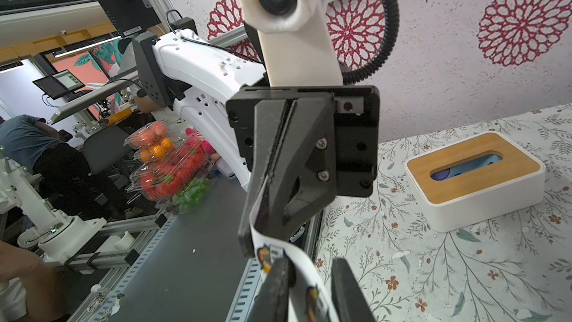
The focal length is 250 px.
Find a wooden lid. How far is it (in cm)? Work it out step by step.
Location: (474, 175)
Edges: (418, 183), (519, 149)
Span in the image = sqrt((519 - 418)^2 + (183 - 149)^2) = 107 px
True span: about 17.0 cm
Distance = focal length * true span / span in the image = 250 * 17.0 / 107 = 39.7 cm
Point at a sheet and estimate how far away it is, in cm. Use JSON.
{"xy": [317, 303], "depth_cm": 7.8}
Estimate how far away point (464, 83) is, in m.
0.63
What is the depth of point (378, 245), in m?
0.43
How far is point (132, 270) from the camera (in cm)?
63.5
